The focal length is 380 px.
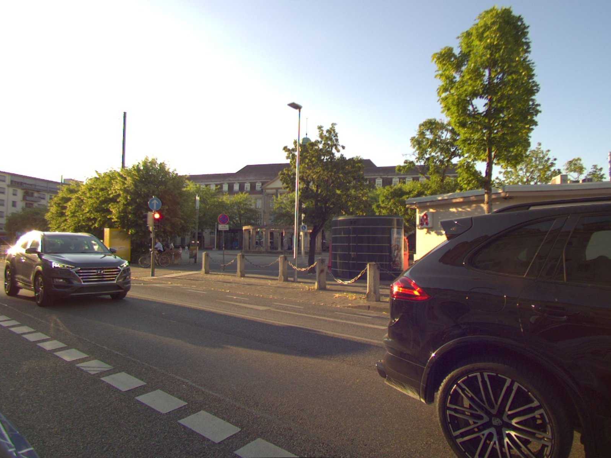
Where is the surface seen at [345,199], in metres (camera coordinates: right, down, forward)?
(2.08, -1.53, 19.98)

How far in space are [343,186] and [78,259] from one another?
1356cm

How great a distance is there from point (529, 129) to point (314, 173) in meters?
13.6

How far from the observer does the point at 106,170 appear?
30.4 m

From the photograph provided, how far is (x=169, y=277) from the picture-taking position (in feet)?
59.0

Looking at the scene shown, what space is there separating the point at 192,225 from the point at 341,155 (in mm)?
14308

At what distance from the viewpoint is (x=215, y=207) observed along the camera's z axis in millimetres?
78674

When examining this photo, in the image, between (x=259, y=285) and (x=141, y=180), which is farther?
(x=141, y=180)

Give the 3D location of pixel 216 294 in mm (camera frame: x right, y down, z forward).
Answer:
(-2870, 2045, 12221)

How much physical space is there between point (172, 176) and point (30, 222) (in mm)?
52435

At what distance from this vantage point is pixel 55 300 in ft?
29.7

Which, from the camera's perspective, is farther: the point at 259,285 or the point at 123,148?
the point at 123,148

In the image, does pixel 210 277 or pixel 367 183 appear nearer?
pixel 210 277

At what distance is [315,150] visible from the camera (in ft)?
68.2

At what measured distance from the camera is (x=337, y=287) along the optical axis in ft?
45.2

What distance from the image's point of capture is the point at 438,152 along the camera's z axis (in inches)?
983

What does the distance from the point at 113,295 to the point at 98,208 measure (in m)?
22.2

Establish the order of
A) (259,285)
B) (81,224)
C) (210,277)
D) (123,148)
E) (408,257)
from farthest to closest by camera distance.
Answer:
(81,224)
(123,148)
(210,277)
(259,285)
(408,257)

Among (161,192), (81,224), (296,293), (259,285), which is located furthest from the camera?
(81,224)

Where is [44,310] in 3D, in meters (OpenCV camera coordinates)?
(-5.34, 1.63, 7.67)

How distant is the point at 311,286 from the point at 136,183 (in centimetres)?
1804

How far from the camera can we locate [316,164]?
2131 centimetres

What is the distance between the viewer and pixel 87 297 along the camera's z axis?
9.48 metres
